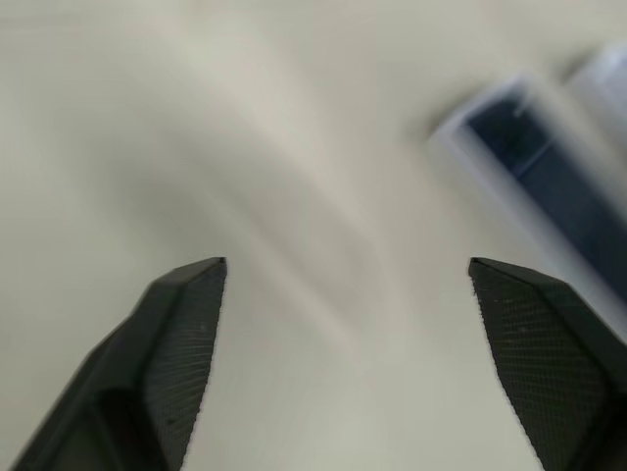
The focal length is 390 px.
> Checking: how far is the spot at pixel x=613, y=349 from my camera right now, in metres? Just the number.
0.060
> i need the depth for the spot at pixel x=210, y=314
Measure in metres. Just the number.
0.088
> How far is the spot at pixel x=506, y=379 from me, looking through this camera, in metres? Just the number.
0.085
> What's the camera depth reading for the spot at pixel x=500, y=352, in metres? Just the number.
0.088
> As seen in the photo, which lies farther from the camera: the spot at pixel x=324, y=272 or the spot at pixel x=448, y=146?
spot at pixel x=448, y=146
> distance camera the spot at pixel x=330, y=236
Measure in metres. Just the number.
0.152
